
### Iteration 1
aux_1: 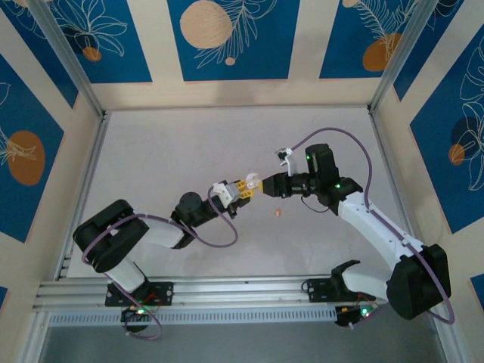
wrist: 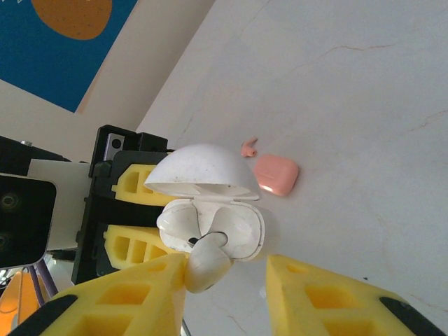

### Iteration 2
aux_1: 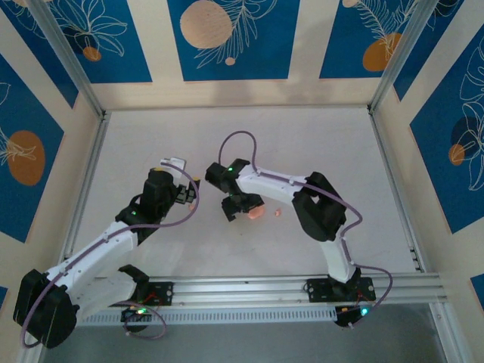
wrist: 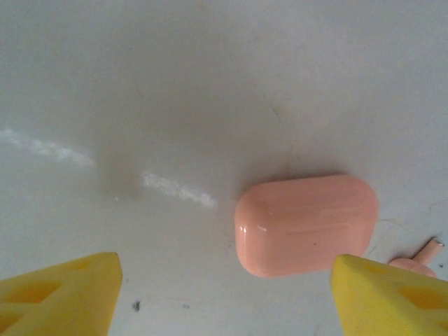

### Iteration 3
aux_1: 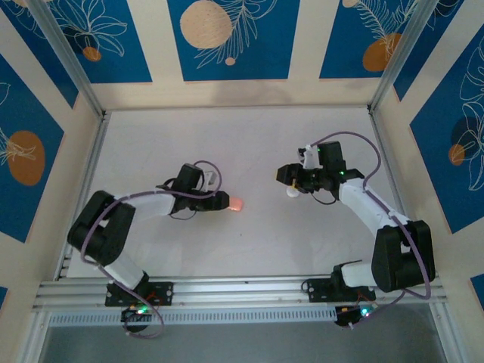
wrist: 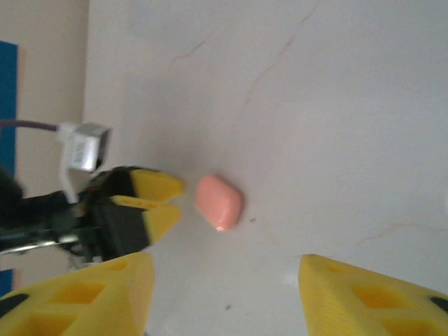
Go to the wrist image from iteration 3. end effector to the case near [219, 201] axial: 15.8 centimetres
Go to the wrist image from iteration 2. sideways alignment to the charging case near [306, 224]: 3.1 centimetres right
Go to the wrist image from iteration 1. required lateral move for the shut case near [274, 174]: right
